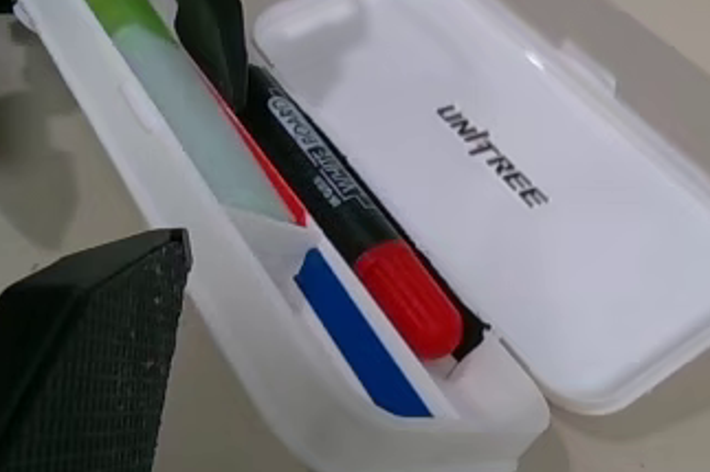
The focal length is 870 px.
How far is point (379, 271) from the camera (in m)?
0.234
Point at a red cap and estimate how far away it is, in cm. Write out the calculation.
Pixel: (392, 273)
Edges: (374, 248), (451, 353)
Apparent span = √((451 − 374)² + (353 − 248)²) = 130 px
Actual span ≈ 3.5 cm
Depth = focal length × actual span ÷ apparent span = 870 × 3.5 ÷ 130 = 23.4 cm
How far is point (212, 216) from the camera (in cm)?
19.1
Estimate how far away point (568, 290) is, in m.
0.259
